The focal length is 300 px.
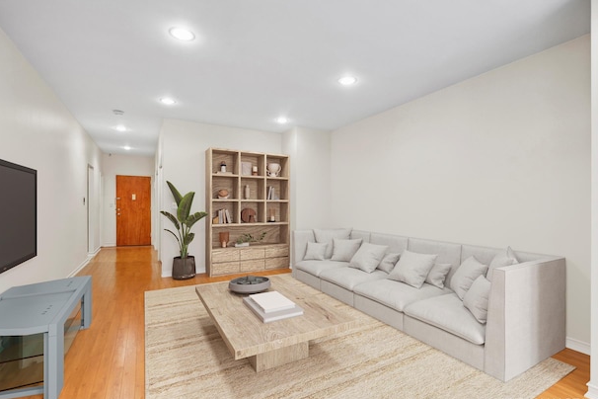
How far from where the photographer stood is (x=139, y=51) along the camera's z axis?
2748 millimetres

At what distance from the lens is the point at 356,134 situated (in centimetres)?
500

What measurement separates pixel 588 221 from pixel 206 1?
3.30 m

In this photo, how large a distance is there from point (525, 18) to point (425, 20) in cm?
72

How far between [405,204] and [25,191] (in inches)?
161

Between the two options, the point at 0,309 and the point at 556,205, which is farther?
the point at 556,205

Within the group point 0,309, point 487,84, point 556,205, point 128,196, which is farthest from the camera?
point 128,196

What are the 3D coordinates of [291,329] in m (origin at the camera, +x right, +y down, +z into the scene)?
(-0.05, 0.88, 2.03)

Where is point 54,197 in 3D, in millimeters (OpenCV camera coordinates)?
(-3038, -29, 3820)

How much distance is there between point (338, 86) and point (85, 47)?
8.16 feet

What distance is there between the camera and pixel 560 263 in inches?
94.5

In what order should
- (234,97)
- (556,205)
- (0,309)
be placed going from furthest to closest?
(234,97) > (556,205) > (0,309)

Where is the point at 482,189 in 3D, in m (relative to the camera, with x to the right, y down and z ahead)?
(1.92, -0.11, 3.11)

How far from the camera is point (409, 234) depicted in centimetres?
395

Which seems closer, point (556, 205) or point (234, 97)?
point (556, 205)

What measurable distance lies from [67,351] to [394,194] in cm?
389

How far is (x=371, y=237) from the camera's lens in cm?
431

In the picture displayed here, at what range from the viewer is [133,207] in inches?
344

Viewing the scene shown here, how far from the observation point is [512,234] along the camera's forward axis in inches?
111

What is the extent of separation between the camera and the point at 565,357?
7.59ft

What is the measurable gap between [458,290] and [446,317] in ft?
1.39

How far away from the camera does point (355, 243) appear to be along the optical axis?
14.3 ft

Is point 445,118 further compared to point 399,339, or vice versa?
point 445,118
